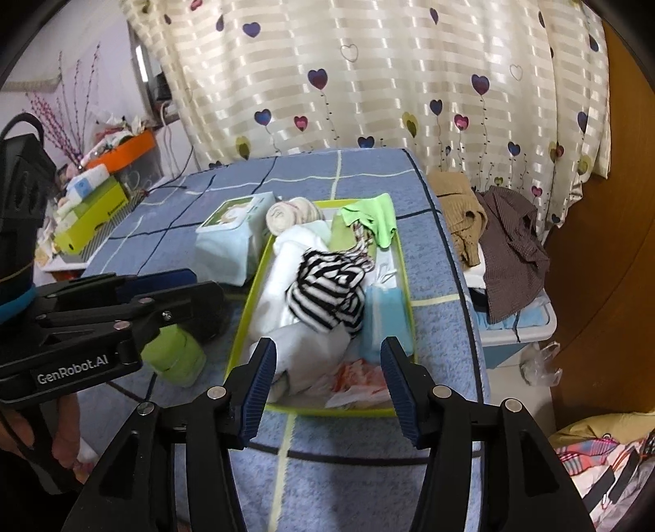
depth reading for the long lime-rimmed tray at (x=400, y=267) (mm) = 253
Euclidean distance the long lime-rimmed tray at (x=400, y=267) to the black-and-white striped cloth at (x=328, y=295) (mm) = 96
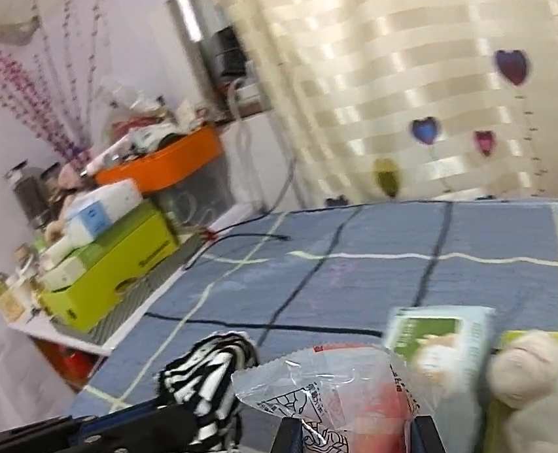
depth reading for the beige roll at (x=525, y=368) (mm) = 226
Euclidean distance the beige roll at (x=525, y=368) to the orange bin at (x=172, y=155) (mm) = 738
